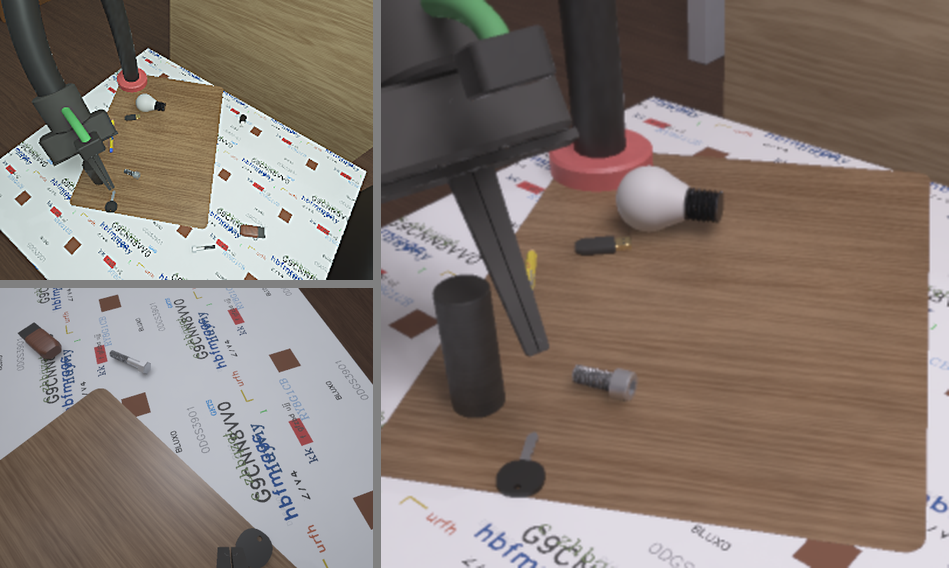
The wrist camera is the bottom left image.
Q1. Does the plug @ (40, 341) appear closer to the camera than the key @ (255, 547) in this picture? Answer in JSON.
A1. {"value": false}

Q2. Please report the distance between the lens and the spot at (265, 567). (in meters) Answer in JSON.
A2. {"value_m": 0.187}

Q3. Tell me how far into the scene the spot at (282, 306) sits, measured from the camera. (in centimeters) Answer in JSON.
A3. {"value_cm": 31.0}

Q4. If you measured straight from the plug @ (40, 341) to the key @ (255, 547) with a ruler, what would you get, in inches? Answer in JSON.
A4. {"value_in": 12.1}

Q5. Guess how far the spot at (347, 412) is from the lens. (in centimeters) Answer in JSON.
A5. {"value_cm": 23.6}

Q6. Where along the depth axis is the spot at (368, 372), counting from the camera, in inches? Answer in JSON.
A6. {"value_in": 37.3}

